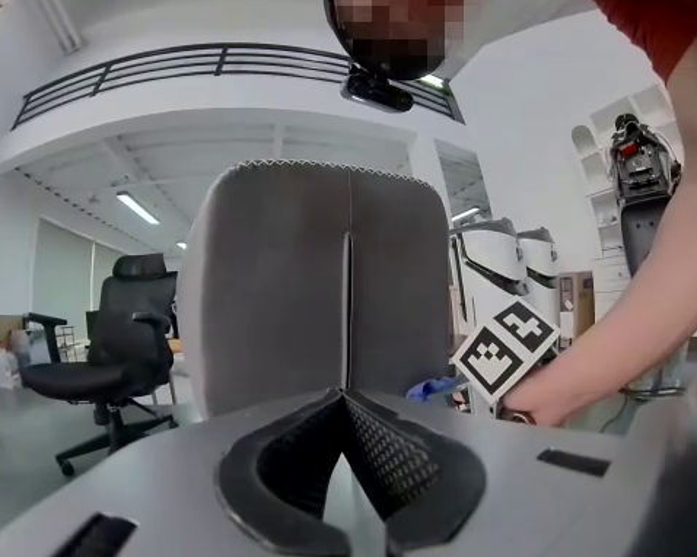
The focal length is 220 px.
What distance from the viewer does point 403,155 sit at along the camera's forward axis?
2887 mm

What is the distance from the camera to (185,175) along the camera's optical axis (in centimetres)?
252.6

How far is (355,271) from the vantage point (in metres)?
0.247

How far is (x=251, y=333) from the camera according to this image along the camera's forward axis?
0.215 metres

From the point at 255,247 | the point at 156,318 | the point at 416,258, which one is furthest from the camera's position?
the point at 156,318

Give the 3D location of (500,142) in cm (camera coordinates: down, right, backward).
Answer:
(-161.2, 181.8, -207.7)

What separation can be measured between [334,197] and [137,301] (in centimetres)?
137.9

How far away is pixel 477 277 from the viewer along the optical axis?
1289mm

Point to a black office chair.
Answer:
(113,356)

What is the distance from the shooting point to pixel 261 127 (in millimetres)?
2039

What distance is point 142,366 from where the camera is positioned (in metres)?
0.672

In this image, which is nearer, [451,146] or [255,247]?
[255,247]

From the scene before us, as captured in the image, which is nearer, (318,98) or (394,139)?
(318,98)

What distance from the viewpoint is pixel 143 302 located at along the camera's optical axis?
0.951 metres

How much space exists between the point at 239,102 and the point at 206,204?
2.127m

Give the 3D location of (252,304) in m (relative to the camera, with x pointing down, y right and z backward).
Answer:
(0.026, -0.098, -0.213)

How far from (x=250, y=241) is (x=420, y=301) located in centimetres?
22.0

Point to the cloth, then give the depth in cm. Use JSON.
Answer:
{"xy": [435, 388], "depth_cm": 29.2}

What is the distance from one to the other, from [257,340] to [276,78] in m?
2.510
